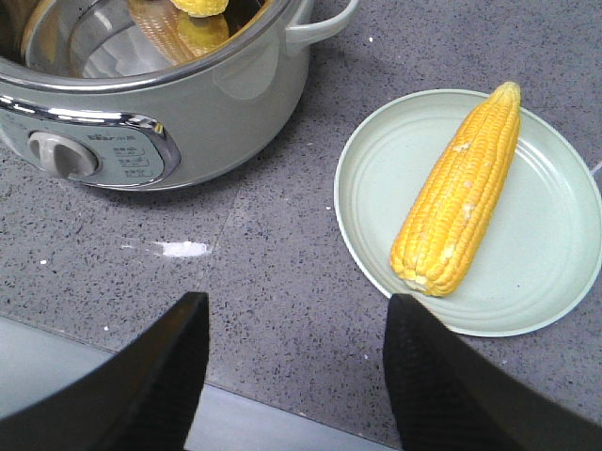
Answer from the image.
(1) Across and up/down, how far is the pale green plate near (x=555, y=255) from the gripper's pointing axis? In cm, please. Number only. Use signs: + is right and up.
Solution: [18.8, -8.4]
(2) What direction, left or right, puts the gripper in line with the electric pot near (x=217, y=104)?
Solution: left
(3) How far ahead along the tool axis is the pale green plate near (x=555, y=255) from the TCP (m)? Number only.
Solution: 0.207
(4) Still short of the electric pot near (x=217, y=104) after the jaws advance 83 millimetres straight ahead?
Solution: Yep.
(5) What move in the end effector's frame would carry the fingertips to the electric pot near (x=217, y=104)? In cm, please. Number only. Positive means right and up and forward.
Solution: [-4.9, 2.9, 18.7]
